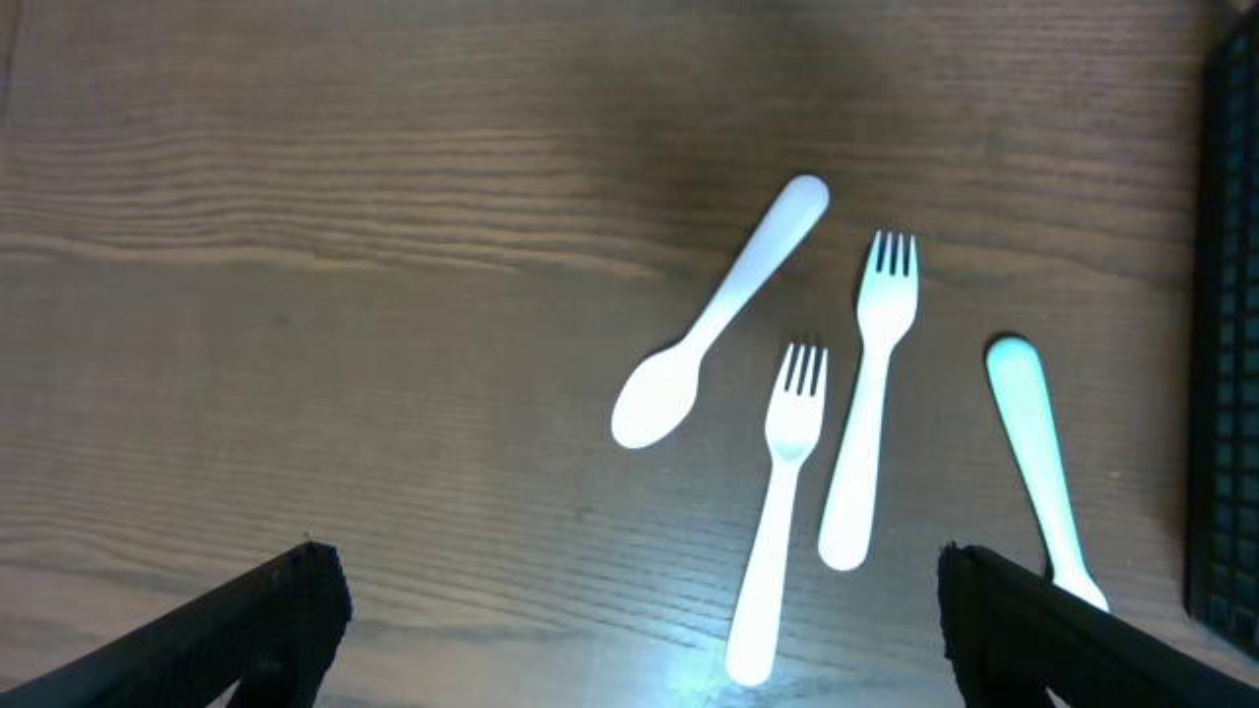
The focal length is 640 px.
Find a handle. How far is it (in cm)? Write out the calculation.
Position in the image: (797, 207)
Edge pixels: (694, 346), (819, 179)
Size in the image = sqrt((819 - 694)**2 + (346 - 179)**2) = 209 px
True size ~ 10.2 cm
Distance from the camera = focal length * true size / size in the image = 640 * 10.2 / 209 = 31.2 cm
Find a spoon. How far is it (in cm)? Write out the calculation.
Position in the image: (658, 394)
Edge pixels: (624, 446), (807, 176)
Size in the image = sqrt((807 - 624)**2 + (446 - 176)**2) = 326 px
True size ~ 16.1 cm
Distance from the camera = focal length * true size / size in the image = 640 * 16.1 / 326 = 31.6 cm
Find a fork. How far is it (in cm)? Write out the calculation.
Position in the image: (890, 282)
Edge pixels: (842, 570), (898, 234)
Size in the image = sqrt((898 - 842)**2 + (570 - 234)**2) = 341 px
True size ~ 16.1 cm
Distance from the camera = focal length * true size / size in the image = 640 * 16.1 / 341 = 30.2 cm
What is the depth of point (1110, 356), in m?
0.284
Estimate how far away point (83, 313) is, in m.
0.391
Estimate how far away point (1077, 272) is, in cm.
29.0
